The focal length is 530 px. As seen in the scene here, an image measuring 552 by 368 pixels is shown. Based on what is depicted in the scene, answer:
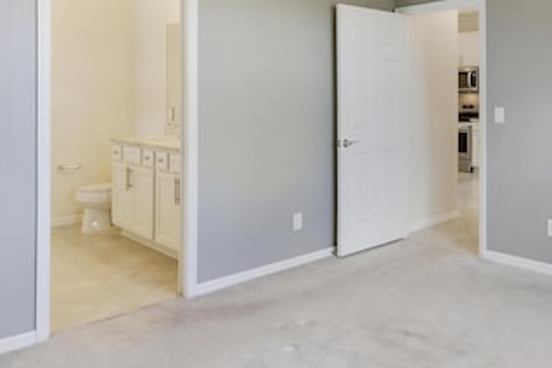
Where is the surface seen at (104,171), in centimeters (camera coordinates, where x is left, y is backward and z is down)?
(177, -606, -17)

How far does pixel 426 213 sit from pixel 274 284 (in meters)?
1.99

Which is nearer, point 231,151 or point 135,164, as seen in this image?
point 231,151

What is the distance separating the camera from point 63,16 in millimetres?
5600

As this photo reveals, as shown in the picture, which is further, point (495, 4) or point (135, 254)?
point (135, 254)

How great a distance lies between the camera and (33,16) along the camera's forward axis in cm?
287

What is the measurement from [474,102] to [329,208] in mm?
6474

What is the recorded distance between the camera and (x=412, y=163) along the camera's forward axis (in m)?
4.86

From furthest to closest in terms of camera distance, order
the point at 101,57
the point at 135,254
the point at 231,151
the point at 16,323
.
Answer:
the point at 101,57
the point at 135,254
the point at 231,151
the point at 16,323

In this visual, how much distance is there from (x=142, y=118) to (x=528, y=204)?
4124mm

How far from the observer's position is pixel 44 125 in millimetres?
2985

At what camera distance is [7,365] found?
2.88 metres

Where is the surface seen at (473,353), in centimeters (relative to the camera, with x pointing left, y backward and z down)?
(-99, -266, 83)

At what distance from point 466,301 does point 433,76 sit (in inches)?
96.1

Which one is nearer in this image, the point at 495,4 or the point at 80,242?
the point at 495,4

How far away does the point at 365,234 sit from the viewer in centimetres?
441

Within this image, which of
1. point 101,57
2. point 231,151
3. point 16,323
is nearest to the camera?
point 16,323

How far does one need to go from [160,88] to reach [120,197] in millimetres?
1259

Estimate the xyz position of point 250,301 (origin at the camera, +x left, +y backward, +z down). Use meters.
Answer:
(0.14, -3.52, 0.71)

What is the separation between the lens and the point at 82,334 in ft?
10.5

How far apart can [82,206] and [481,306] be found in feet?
12.9

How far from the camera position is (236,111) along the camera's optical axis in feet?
12.1

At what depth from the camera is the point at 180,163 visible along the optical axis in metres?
3.75
